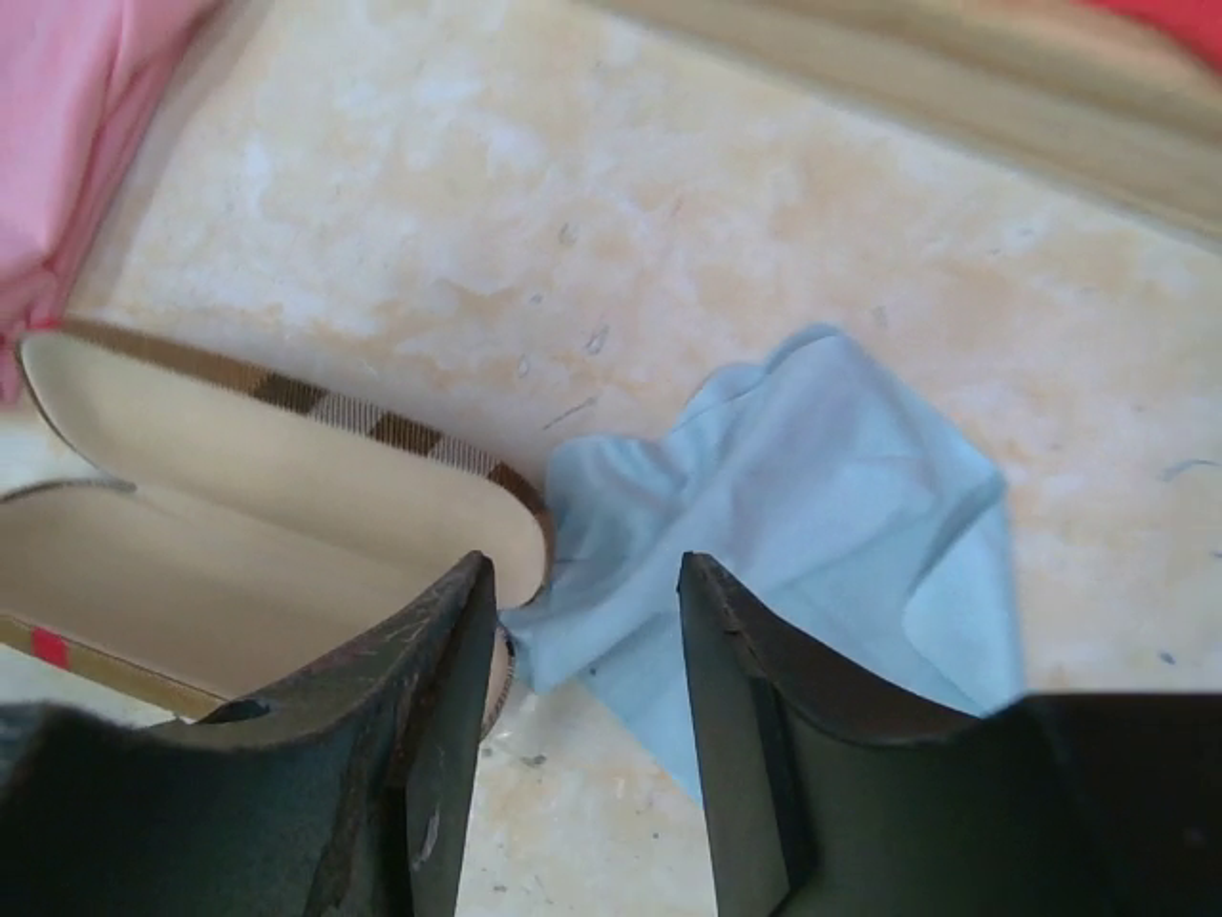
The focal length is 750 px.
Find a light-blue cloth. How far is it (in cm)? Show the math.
Position in the image: (804, 469)
Opposite edges: (514, 635), (1002, 489)
Size in the image = √((1002 - 514)² + (635 - 489)²) = 509 px
Physical size ≈ 15.3 cm
Depth = focal length × physical size / size in the image = 750 × 15.3 / 509 = 22.5 cm
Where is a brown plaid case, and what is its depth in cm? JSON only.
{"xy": [287, 392], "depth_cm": 18.8}
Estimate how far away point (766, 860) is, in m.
0.072
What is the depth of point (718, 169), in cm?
25.0
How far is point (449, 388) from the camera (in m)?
0.242
